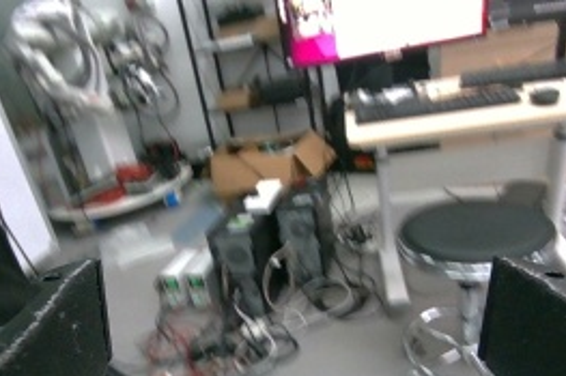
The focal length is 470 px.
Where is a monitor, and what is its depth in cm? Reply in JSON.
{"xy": [334, 31], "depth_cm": 151.9}
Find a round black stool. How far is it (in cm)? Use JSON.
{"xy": [455, 235], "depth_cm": 100.8}
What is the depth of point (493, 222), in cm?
102.5
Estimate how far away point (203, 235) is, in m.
2.54
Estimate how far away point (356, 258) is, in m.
1.96
